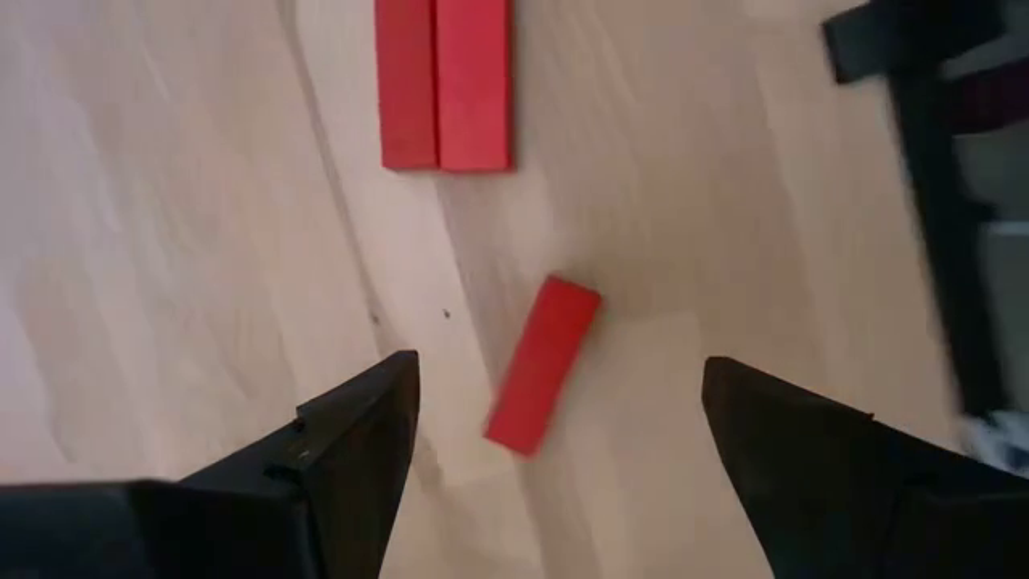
The object referred to as the lone red block is roughly 8.0 cm long.
To fit around the lone red block, the fingers should spread 2.6 cm.
The z-distance from the camera to the lone red block is 22.3 cm.
